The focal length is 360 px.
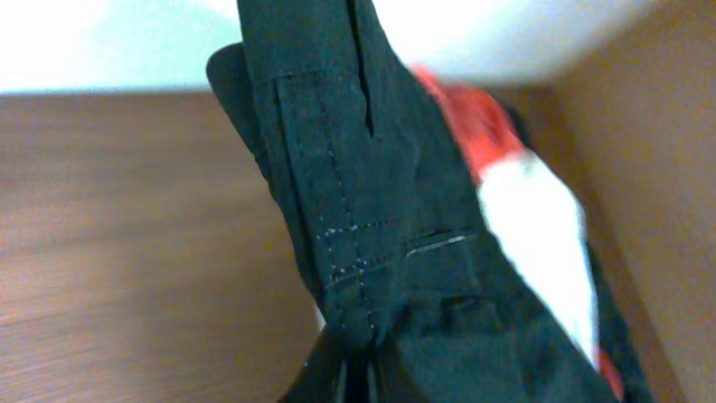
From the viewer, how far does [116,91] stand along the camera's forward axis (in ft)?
0.890

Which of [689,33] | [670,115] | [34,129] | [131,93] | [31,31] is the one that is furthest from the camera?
[670,115]

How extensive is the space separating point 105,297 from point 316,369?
225 millimetres

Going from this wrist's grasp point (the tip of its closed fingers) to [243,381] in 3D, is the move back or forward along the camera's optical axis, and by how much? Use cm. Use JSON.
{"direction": "forward", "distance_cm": 14.6}

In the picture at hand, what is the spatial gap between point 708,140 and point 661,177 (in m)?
0.054

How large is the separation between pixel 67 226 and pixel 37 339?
68mm

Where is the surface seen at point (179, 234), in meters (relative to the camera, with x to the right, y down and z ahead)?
(-0.124, 0.024, 0.256)

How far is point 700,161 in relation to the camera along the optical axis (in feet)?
1.234

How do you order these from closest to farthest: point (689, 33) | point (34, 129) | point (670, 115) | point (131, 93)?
point (34, 129), point (131, 93), point (689, 33), point (670, 115)

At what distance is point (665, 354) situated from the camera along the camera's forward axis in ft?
1.345

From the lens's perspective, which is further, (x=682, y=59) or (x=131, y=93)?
(x=682, y=59)

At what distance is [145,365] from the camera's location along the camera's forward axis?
22.4 cm

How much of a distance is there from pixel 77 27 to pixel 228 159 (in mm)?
121

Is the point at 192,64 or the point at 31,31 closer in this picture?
the point at 31,31

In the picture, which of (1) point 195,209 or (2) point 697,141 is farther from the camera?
(2) point 697,141

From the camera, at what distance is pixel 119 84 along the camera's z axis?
268mm

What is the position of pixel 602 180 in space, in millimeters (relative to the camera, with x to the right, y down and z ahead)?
(314, -24, 456)

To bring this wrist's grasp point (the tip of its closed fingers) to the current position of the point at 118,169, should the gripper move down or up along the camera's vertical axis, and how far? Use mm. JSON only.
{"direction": "up", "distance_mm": 56}

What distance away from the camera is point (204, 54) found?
26.5 cm

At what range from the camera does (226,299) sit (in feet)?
0.832

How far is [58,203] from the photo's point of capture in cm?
23.4

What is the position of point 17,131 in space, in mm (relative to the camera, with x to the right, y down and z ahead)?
(-224, -46, 239)

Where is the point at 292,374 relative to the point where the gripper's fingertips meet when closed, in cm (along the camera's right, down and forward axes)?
(-4.3, 8.7, 15.9)

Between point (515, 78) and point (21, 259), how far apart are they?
0.506 metres

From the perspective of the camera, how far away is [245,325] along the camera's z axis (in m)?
0.252

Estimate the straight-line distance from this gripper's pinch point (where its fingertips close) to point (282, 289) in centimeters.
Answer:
18.6
